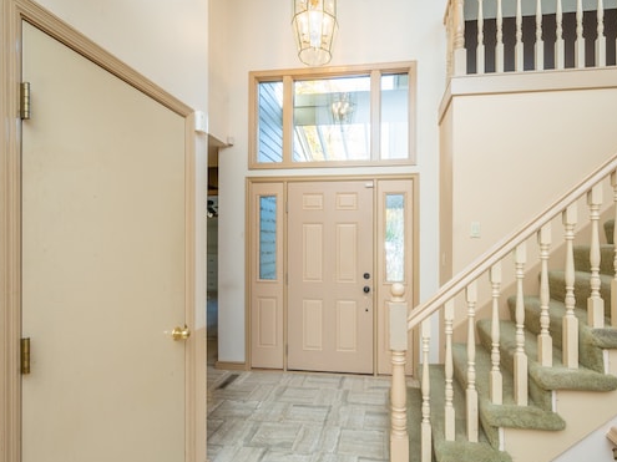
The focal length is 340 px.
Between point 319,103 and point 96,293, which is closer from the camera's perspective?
point 96,293

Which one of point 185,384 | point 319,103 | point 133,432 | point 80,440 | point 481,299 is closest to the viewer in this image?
point 80,440

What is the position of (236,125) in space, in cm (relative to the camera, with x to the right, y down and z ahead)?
(-74, -111, 375)

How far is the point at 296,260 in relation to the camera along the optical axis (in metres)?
3.59

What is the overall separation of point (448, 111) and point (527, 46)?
1.78 metres

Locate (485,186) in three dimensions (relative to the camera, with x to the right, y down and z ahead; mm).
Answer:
(1416, -356, 2617)

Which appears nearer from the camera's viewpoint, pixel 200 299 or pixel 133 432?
pixel 133 432

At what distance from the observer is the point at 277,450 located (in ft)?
7.35

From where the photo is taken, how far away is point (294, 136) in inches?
146

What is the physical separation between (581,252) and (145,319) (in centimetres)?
272

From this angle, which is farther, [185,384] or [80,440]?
[185,384]

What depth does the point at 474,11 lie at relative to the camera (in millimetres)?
3352

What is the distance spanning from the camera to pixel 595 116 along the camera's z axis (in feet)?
7.99

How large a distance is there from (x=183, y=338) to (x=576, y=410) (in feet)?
6.32

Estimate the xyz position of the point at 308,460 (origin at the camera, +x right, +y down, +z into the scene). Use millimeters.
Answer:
(10, 1423, 2118)

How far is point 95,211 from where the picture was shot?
1.33 metres

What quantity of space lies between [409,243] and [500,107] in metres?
1.42

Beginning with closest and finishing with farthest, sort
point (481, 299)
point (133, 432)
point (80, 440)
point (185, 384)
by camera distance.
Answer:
point (80, 440), point (133, 432), point (185, 384), point (481, 299)

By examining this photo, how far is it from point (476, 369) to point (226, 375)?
97.3 inches

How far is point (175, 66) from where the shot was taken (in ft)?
5.92

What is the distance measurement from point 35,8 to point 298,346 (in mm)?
3132

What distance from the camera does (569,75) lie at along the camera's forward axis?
2.46 meters

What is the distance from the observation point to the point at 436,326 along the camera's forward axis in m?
3.14
